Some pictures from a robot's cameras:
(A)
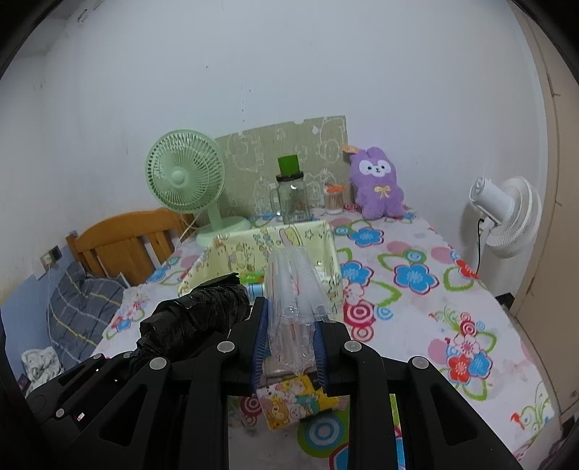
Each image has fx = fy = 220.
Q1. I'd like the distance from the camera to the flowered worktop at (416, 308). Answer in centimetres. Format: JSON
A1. {"value_cm": 26.9}

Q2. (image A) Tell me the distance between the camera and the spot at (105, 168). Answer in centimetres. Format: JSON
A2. {"value_cm": 65.9}

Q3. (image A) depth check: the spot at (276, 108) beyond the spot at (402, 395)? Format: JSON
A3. {"value": true}

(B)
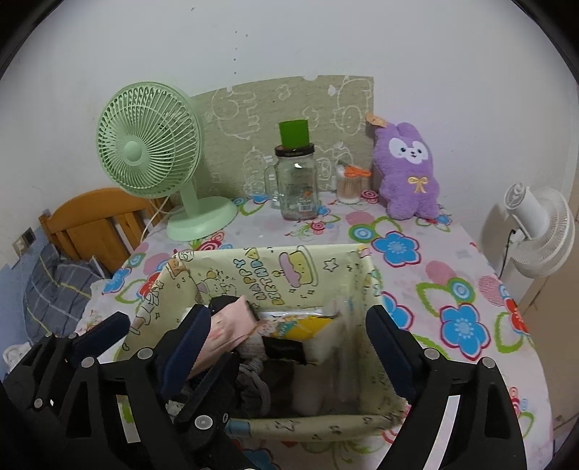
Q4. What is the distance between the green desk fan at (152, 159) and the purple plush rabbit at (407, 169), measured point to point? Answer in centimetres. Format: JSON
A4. {"value_cm": 44.4}

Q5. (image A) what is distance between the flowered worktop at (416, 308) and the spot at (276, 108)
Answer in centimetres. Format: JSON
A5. {"value_cm": 61.2}

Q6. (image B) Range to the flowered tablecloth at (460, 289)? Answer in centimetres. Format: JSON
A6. {"value_cm": 23.9}

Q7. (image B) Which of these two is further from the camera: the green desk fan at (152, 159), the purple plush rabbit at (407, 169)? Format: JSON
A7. {"value": "purple plush rabbit"}

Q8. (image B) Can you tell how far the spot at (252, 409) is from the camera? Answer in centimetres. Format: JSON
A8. {"value_cm": 11.1}

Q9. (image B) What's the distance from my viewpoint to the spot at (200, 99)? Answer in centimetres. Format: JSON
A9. {"value_cm": 40.5}

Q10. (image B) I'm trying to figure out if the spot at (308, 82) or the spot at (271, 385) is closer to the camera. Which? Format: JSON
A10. {"value": "spot at (271, 385)"}

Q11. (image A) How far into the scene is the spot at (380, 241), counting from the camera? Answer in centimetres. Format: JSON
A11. {"value_cm": 44.4}

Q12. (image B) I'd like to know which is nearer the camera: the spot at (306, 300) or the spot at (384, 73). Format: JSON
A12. {"value": "spot at (306, 300)"}

